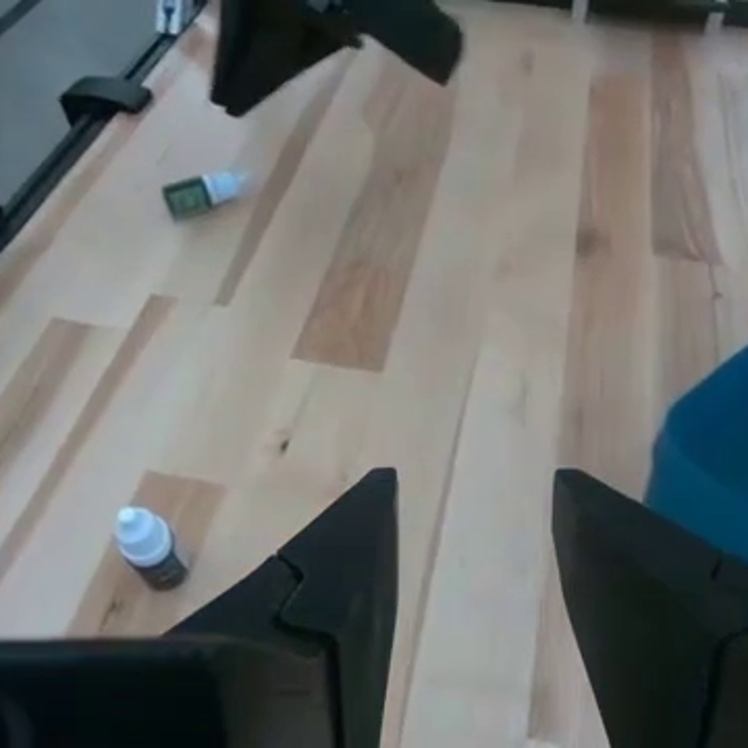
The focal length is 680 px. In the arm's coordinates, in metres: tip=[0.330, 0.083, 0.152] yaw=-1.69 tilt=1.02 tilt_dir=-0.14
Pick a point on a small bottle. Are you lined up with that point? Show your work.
Small bottle: at (144, 537)
Spot straight below the gripper: (424, 717)
Error right in the picture ≈ -0.102 m
Error up in the picture ≈ 0.050 m
Picture right, in the arm's axes = (cos(yaw), sin(yaw)) = (cos(-1.69), sin(-1.69)) = (-0.119, -0.993)
Picture up, in the arm's axes = (-sin(yaw), cos(yaw)) = (0.993, -0.119)
Move = error right × picture right + error up × picture up = -0.102 × (-0.119, -0.993) + 0.050 × (0.993, -0.119) = (0.062, 0.095) m
Goal = tip + move = (0.330, 0.083) + (0.062, 0.095) = (0.392, 0.178) m
Length of the move = √(0.062² + 0.095²) = 0.113 m
Lined up (within 0.02 m)? 0.113 ≥ 0.02, so no
